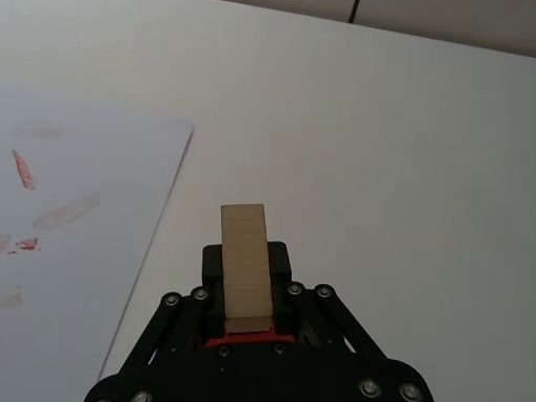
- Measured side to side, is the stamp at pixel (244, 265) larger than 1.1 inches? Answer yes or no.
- No
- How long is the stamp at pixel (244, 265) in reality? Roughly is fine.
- About 2 inches
